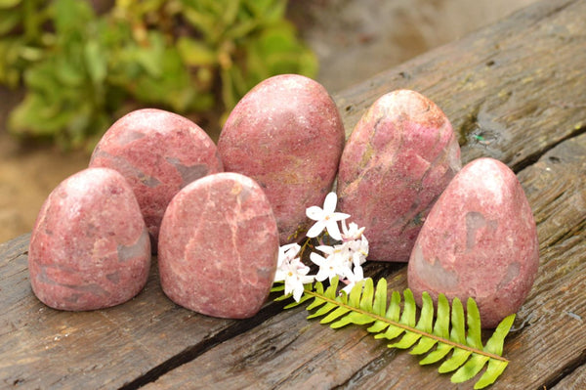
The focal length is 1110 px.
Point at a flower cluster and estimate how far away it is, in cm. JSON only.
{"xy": [328, 255], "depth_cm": 63.4}
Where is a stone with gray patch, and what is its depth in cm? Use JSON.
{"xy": [479, 242], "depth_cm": 58.7}
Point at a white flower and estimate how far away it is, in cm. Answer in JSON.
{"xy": [326, 218], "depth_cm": 62.6}
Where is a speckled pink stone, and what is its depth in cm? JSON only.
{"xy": [396, 170], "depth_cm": 62.5}
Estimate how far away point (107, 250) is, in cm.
59.5
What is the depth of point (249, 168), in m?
0.636
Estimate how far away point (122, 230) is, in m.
0.594
